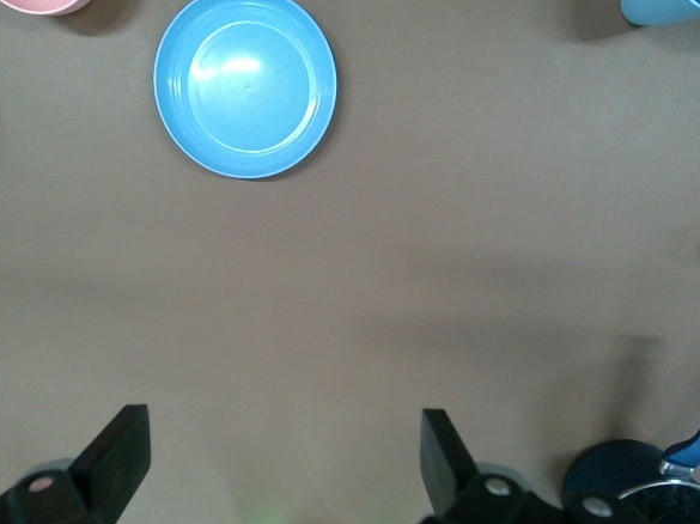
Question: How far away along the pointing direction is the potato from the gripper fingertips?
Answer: Not in this picture.

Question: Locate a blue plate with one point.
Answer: (247, 81)

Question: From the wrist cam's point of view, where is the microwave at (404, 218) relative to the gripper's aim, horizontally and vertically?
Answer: Not in view.

